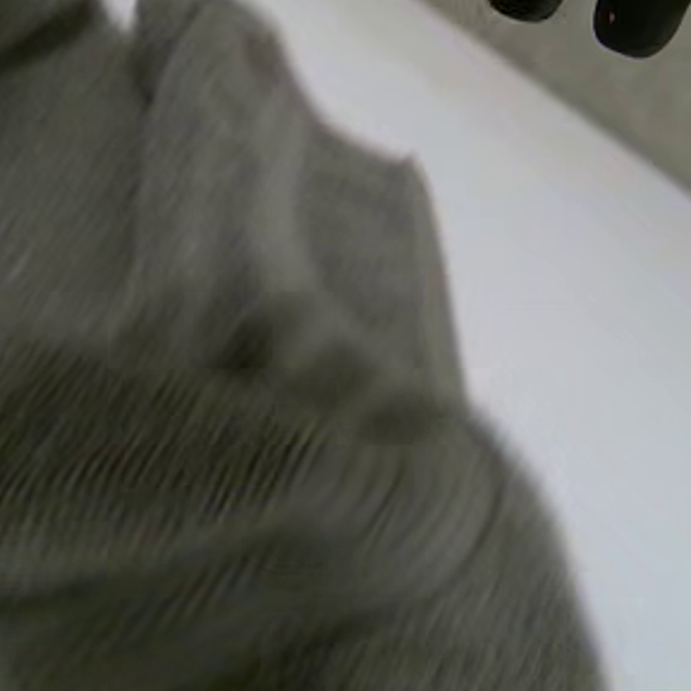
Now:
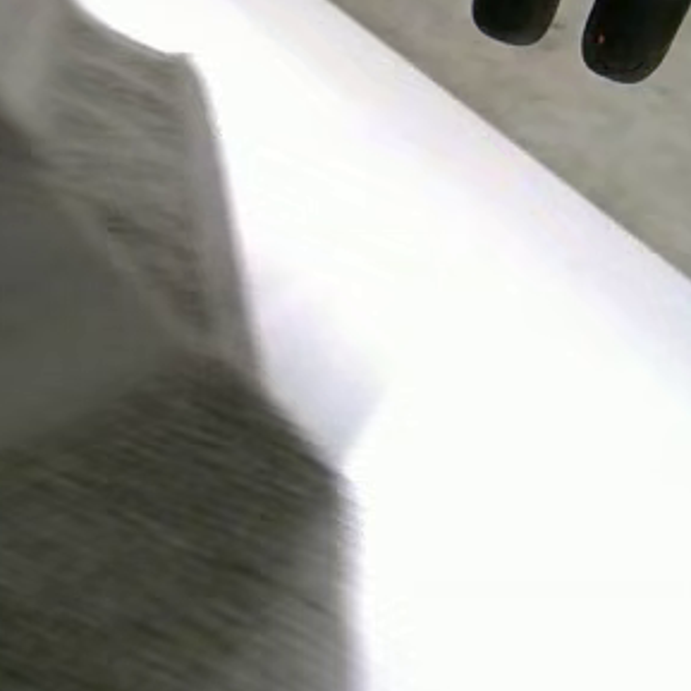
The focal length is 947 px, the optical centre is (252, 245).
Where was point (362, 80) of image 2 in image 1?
[579, 170]
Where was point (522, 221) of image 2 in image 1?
out of view
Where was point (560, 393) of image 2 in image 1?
out of view
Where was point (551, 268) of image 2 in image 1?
out of view
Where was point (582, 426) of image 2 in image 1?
out of view
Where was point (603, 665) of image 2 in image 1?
out of view
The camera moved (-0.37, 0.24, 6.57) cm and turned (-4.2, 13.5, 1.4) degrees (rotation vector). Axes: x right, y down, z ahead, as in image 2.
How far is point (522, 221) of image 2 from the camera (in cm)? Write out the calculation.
In image 1: out of view, so can't triangulate
Depth by eye ≈ 52.0 cm
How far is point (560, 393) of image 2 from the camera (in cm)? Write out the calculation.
In image 1: out of view, so can't triangulate
Depth by eye ≈ 36.7 cm
